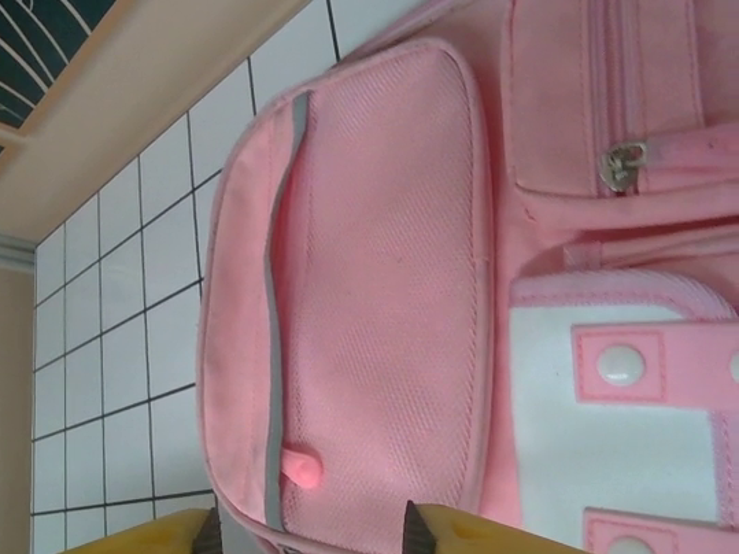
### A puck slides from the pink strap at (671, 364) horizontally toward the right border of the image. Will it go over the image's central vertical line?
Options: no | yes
no

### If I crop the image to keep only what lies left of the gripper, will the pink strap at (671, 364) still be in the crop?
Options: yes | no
no

